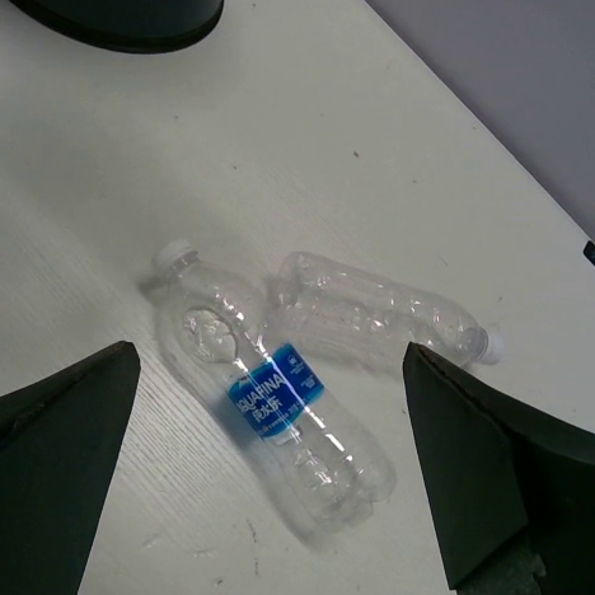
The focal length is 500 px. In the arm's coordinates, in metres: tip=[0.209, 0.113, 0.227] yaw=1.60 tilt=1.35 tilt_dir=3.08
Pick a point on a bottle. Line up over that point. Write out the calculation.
Bottle: at (219, 346)
Spot straight below the gripper: (154, 455)
Gap right in the image ≈ 0.037 m
Gap up in the image ≈ 0.082 m
Image right, in the arm's axes = (cos(yaw), sin(yaw)) = (cos(1.60), sin(1.60)) = (-0.029, 1.000)
Image up, in the arm's axes = (-sin(yaw), cos(yaw)) = (-1.000, -0.029)
Move = gap right × image right + gap up × image up = 0.037 × (-0.029, 1.000) + 0.082 × (-1.000, -0.029) = (-0.083, 0.035) m
Goal = tip + move = (0.209, 0.113) + (-0.083, 0.035) = (0.126, 0.148) m
Distance to move = √((-0.083)² + 0.035²) = 0.090 m
Lined up already (within 0.02 m)? 0.090 ≥ 0.02, so no
